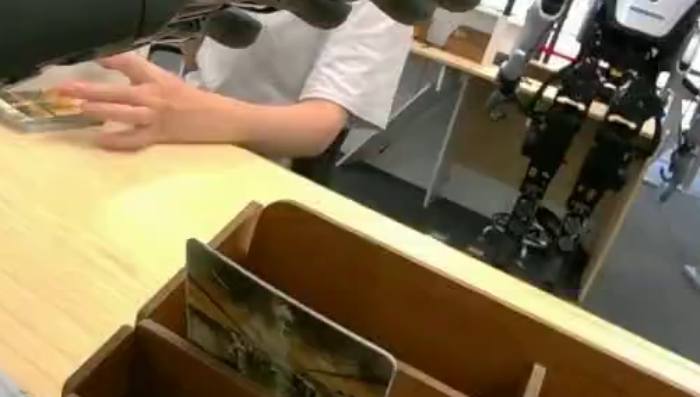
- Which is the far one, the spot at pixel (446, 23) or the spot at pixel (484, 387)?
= spot at pixel (446, 23)
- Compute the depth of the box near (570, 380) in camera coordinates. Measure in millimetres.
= 172
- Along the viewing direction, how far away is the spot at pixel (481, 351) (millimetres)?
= 178
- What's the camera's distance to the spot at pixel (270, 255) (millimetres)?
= 197
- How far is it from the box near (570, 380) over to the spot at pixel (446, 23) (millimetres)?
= 2742
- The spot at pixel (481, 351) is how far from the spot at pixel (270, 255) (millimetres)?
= 71
